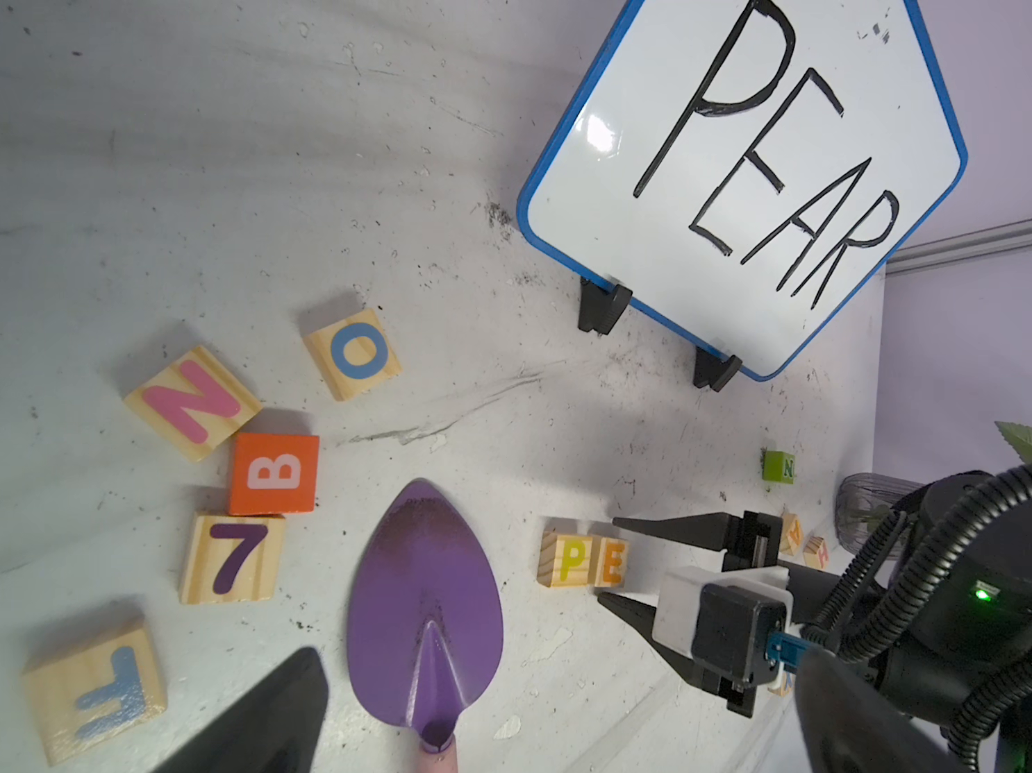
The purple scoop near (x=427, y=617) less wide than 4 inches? yes
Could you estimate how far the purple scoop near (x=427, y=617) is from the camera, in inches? 8.5
